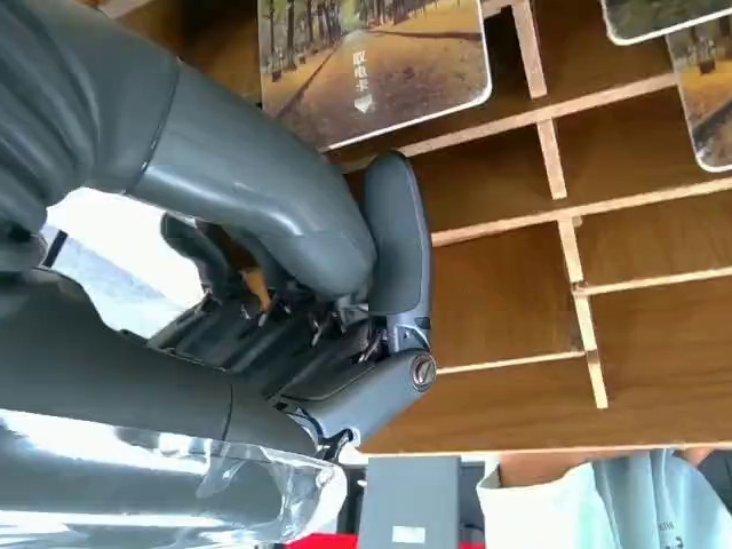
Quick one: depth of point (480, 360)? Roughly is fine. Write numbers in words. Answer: One hundred sixty-seven millimetres.
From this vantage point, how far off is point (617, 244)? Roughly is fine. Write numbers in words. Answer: One hundred thirty-eight millimetres.
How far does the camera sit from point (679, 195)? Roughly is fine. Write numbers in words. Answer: One hundred thirteen millimetres.
